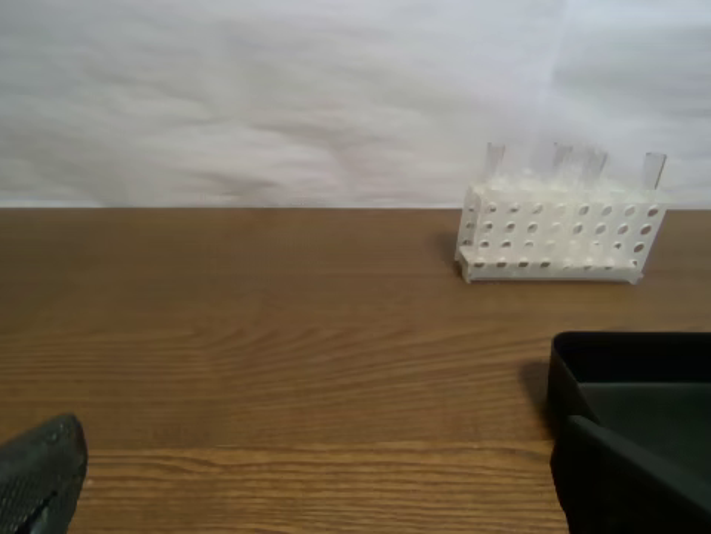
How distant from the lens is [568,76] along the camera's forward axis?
591mm

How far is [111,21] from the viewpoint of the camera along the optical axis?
51.2cm

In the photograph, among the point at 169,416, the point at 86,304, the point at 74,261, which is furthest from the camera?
the point at 74,261

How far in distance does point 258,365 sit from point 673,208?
0.623 meters

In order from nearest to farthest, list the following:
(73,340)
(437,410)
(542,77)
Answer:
(437,410), (73,340), (542,77)

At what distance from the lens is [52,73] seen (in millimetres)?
532

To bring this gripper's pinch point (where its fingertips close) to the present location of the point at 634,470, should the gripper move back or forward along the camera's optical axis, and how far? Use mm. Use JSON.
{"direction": "back", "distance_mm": 20}

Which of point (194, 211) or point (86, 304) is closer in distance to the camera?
point (86, 304)

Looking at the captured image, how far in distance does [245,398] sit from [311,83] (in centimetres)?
38.4

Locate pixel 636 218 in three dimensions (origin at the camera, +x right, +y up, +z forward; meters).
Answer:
(0.267, 0.046, 0.480)

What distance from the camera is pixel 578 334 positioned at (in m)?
0.354

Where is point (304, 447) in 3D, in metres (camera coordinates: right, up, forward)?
(-0.034, -0.117, 0.309)

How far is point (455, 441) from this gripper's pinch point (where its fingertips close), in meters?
0.250

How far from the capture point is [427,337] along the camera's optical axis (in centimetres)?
41.7

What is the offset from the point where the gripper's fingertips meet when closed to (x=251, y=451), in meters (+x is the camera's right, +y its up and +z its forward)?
(-0.059, -0.082, 0.207)

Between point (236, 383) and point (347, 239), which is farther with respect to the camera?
point (347, 239)

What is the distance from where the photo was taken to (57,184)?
1.957ft

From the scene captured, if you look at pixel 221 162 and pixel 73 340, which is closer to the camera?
pixel 73 340

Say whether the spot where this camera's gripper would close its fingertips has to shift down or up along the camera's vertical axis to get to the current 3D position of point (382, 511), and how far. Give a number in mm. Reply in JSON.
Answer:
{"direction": "down", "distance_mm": 103}

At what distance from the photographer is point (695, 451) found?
0.324 meters

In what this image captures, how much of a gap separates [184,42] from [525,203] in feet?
1.341

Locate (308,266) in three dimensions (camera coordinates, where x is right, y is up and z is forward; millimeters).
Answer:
(-51, 1, 512)

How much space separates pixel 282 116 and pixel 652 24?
1.433 ft

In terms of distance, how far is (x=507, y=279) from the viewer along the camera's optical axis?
0.505 metres

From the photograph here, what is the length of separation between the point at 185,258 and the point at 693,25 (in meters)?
0.633

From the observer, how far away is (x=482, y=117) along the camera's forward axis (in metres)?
0.605

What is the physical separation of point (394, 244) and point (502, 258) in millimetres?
126
